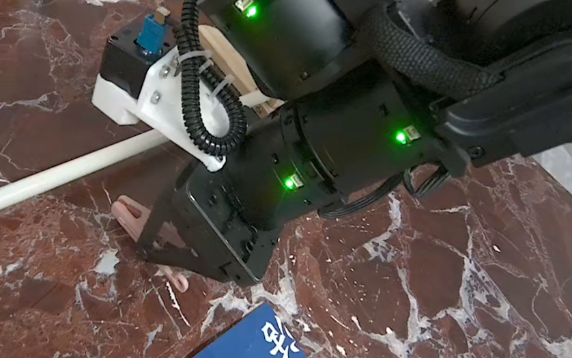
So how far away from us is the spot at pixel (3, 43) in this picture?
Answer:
36.6 cm.
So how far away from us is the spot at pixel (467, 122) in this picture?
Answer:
18.9 cm.
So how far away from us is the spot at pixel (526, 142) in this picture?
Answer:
18.8 cm.
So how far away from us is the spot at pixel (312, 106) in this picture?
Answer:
22.5 cm.
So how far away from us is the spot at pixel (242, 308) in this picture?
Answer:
34.2 cm.
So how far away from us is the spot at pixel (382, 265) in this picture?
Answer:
43.6 cm.
